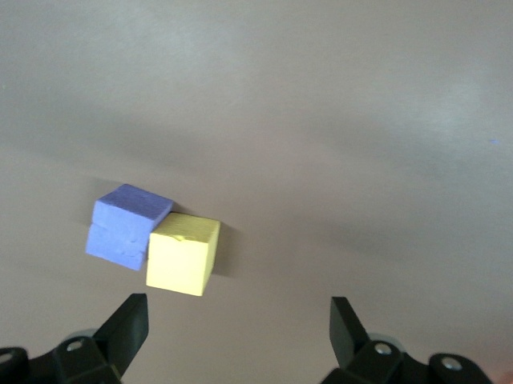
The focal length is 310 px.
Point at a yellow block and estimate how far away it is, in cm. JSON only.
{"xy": [184, 240], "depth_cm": 31.1}
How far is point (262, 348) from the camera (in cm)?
41.8
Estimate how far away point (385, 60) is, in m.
0.30
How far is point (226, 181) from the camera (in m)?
0.34
